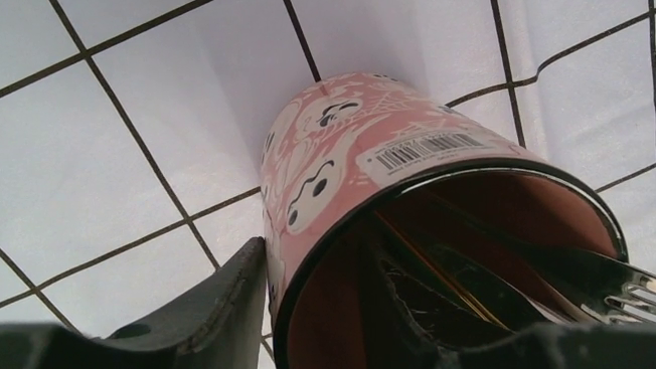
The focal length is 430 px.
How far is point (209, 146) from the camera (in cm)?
19.2
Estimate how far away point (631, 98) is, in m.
0.213
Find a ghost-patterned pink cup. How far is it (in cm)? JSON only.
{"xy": [365, 143], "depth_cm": 11.2}
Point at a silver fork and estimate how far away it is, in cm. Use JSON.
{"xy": [623, 296], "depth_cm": 10.5}
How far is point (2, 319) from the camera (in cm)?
21.2
